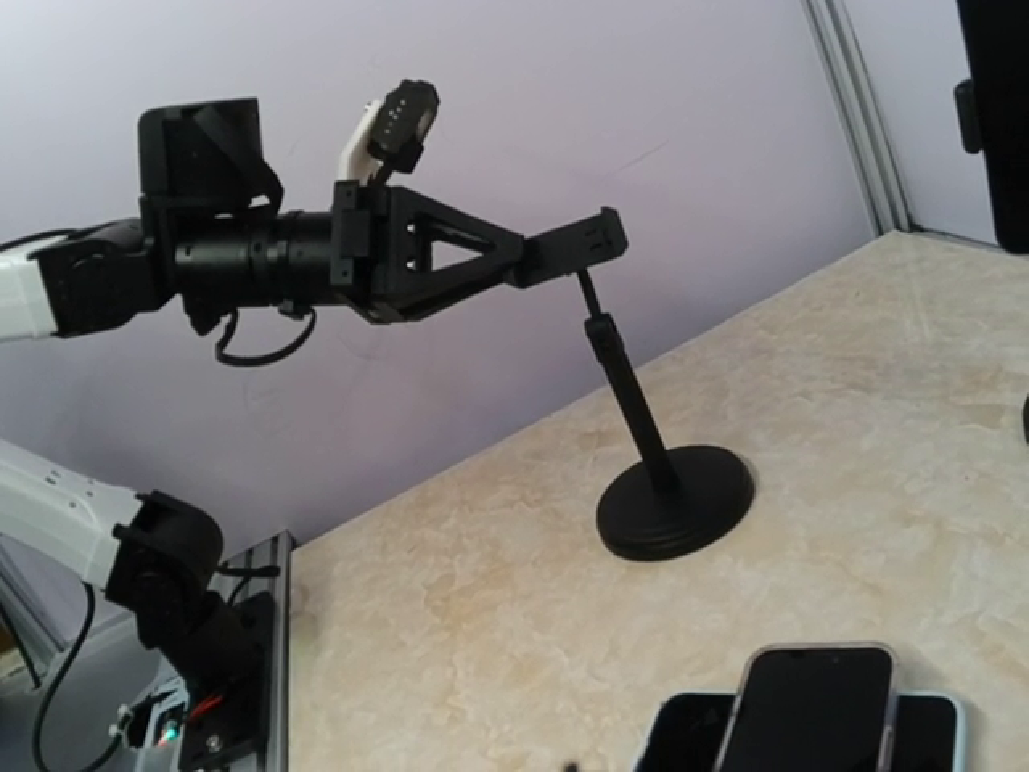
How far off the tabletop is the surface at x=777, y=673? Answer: About 2.6 centimetres.
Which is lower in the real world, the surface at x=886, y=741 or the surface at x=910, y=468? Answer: The surface at x=910, y=468.
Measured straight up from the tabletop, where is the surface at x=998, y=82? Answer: About 22.7 centimetres.
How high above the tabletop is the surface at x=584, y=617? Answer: About 0.0 centimetres.
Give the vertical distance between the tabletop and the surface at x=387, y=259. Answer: About 25.0 centimetres.
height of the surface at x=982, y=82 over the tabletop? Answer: About 22.8 centimetres.
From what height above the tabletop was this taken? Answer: About 32.5 centimetres.
